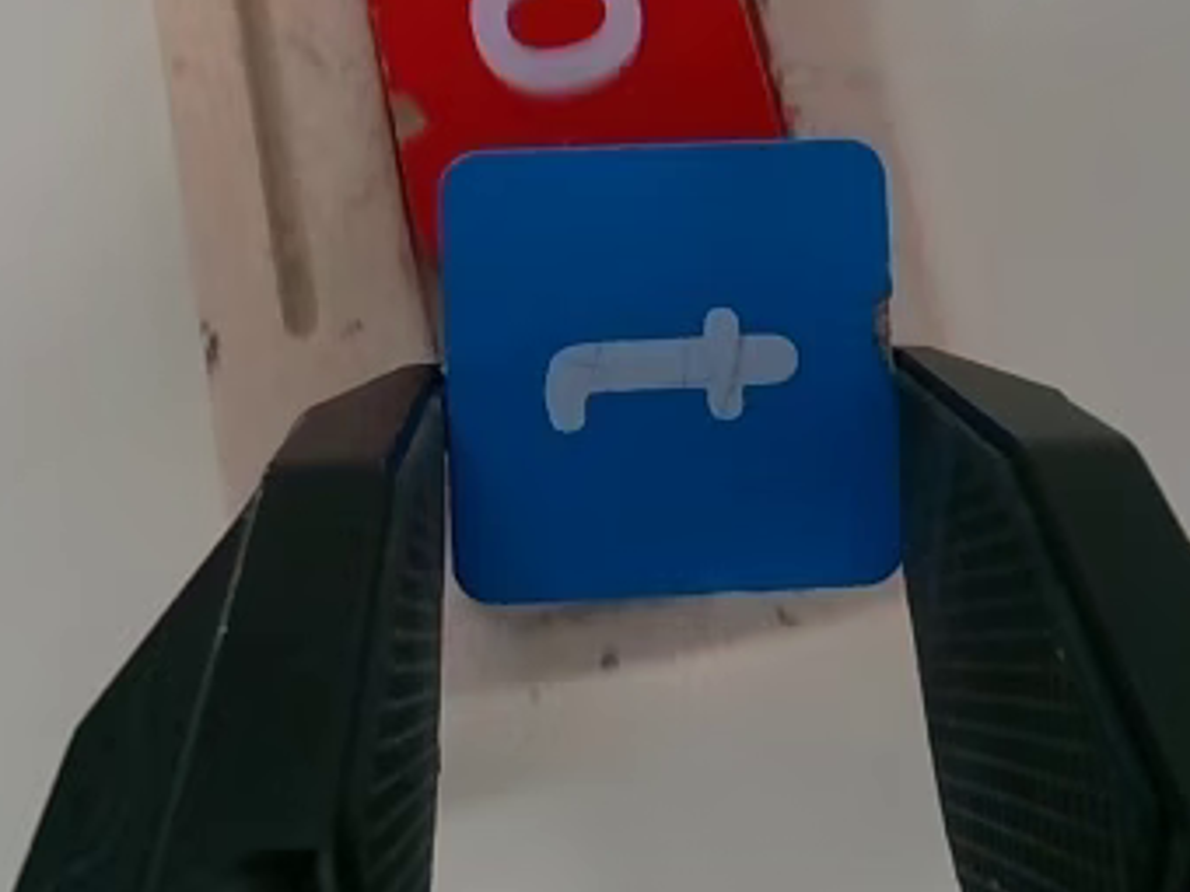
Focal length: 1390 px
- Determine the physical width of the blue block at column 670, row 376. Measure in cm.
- 3.0 centimeters.
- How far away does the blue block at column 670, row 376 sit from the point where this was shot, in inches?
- 3.7 inches.
